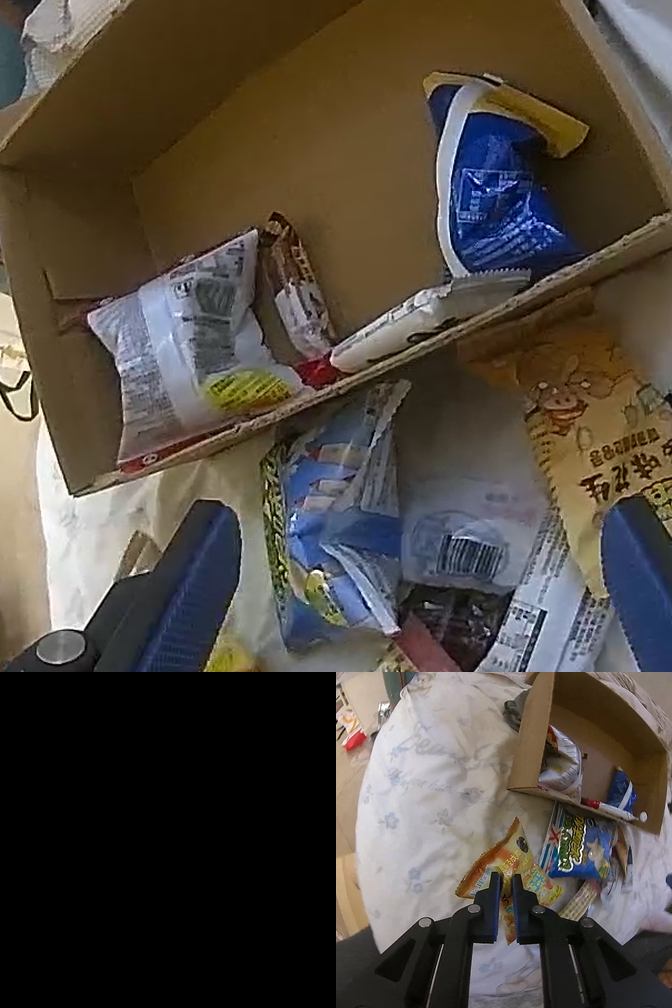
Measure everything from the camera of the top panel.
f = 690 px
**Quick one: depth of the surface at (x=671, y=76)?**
24.8 cm

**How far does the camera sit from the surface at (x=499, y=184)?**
23.4 cm

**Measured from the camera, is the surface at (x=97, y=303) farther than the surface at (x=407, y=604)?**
yes

